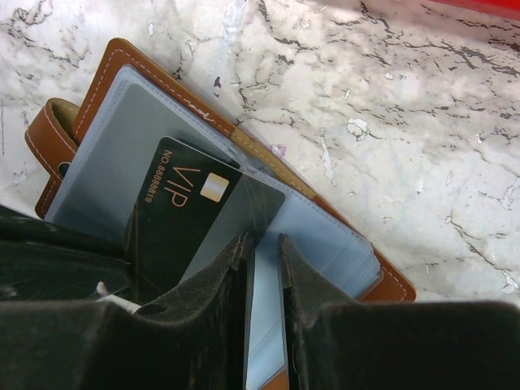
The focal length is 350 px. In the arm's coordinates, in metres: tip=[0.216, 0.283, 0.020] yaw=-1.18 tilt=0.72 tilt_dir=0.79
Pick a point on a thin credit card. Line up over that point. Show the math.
Thin credit card: at (205, 203)
Going straight down, the gripper lands at: (265, 241)
Error right in the picture ≈ -0.022 m
Error up in the picture ≈ 0.017 m
Picture right, in the arm's axes = (cos(yaw), sin(yaw)) = (cos(-1.18), sin(-1.18)) = (0.381, -0.925)
Picture up, in the arm's axes = (-sin(yaw), cos(yaw)) = (0.925, 0.381)
Move = error right × picture right + error up × picture up = -0.022 × (0.381, -0.925) + 0.017 × (0.925, 0.381) = (0.007, 0.027) m
New position = tip + move = (0.216, 0.283) + (0.007, 0.027) = (0.223, 0.310) m
Length of the move = √(0.007² + 0.027²) = 0.028 m
Lined up before the move (within 0.02 m)? 0.028 ≥ 0.02, so no
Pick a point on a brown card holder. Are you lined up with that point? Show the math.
Brown card holder: at (58, 126)
Going straight down, the gripper lands at: (265, 241)
Error right in the picture ≈ -0.086 m
Error up in the picture ≈ 0.048 m
Picture right, in the arm's axes = (cos(yaw), sin(yaw)) = (cos(-1.18), sin(-1.18)) = (0.381, -0.925)
Picture up, in the arm's axes = (-sin(yaw), cos(yaw)) = (0.925, 0.381)
Move = error right × picture right + error up × picture up = -0.086 × (0.381, -0.925) + 0.048 × (0.925, 0.381) = (0.012, 0.098) m
New position = tip + move = (0.216, 0.283) + (0.012, 0.098) = (0.228, 0.381) m
Length of the move = √(0.012² + 0.098²) = 0.099 m
Lined up (within 0.02 m)? 0.099 ≥ 0.02, so no
